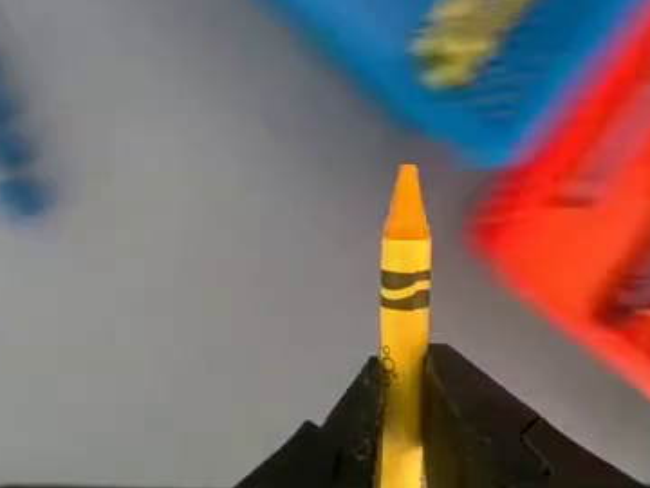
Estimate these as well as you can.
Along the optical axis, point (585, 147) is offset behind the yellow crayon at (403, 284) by 0.106 metres.
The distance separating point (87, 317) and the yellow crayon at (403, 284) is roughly 0.115 metres.
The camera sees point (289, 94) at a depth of 0.182 metres.
